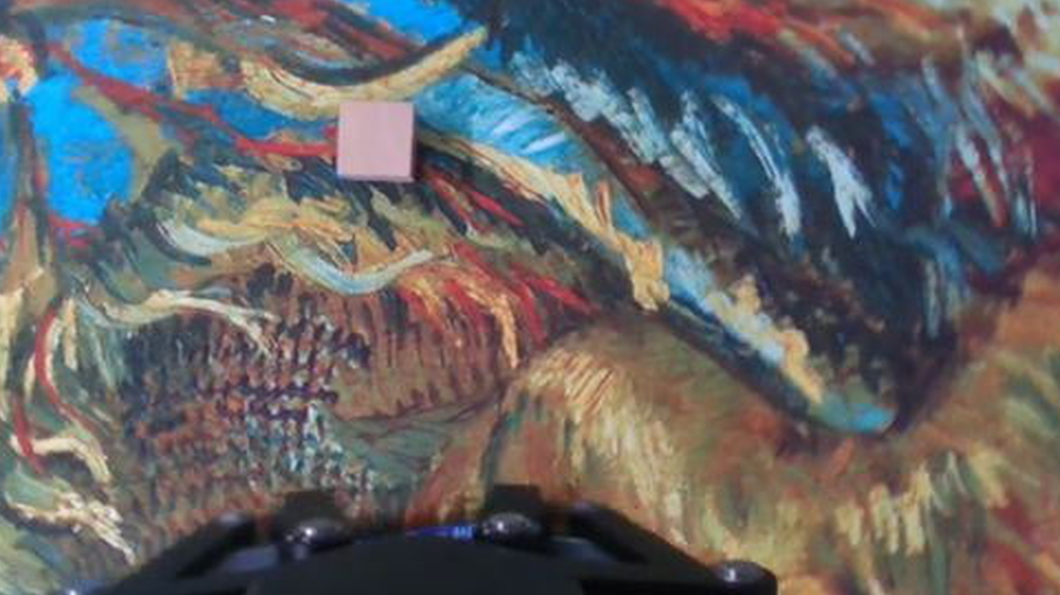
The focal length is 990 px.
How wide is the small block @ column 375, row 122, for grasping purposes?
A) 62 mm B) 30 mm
B) 30 mm
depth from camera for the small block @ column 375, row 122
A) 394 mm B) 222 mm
A) 394 mm
